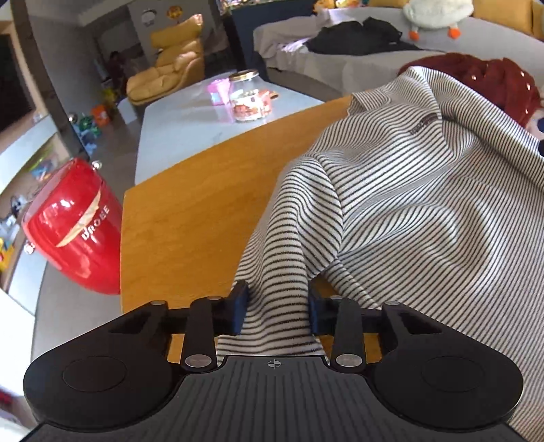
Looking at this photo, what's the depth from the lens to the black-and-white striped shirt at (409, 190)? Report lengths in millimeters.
175
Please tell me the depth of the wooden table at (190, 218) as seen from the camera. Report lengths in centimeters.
26.6
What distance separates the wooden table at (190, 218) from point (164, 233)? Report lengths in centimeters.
3.3
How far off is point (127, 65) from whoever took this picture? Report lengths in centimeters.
369.7
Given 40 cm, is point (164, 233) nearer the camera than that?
yes
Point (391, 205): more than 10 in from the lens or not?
no
